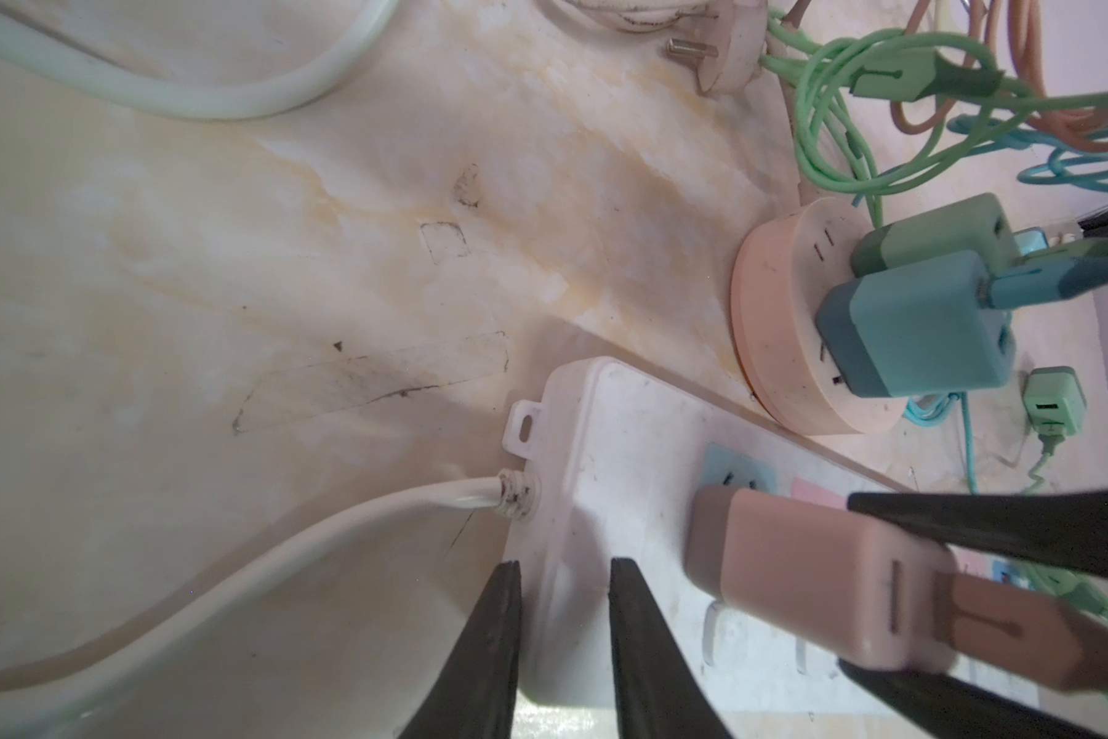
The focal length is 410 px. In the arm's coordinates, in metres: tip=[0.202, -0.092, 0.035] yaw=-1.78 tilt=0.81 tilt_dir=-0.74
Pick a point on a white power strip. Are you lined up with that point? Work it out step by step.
White power strip: pixel (620, 442)
Where the gripper would land, going straight down: (558, 588)
Offset right in the image ≈ 0.018 m
Offset up in the image ≈ 0.031 m
Image right, in the arm's axes = (cos(yaw), sin(yaw)) = (cos(-1.78), sin(-1.78)) = (-0.208, -0.978)
Image up, in the arm's axes = (-sin(yaw), cos(yaw)) = (0.978, -0.208)
Move = offset right · image right + offset up · image up = 0.018 · (-0.208, -0.978) + 0.031 · (0.978, -0.208) = (0.027, -0.024) m
New position = tip + move = (0.202, -0.092) + (0.027, -0.024) = (0.229, -0.116) m
Length of the move = √(0.027² + (-0.024)²) = 0.036 m
Lined up (within 0.02 m)? 0.036 ≥ 0.02, so no
